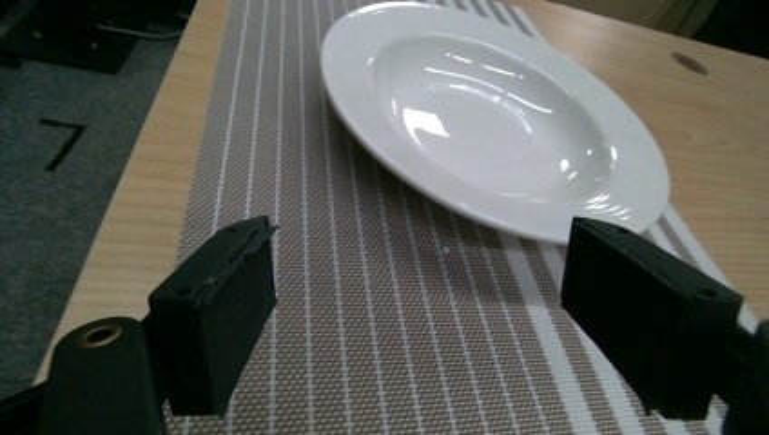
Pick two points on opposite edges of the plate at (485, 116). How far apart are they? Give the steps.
Actual span: about 19.6 cm
Opposite edges: (325, 40), (663, 209)
Span in the image = sqrt((663 - 325)^2 + (209 - 40)^2) = 378 px
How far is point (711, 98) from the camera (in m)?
0.429
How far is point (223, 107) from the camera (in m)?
0.213
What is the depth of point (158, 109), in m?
0.198
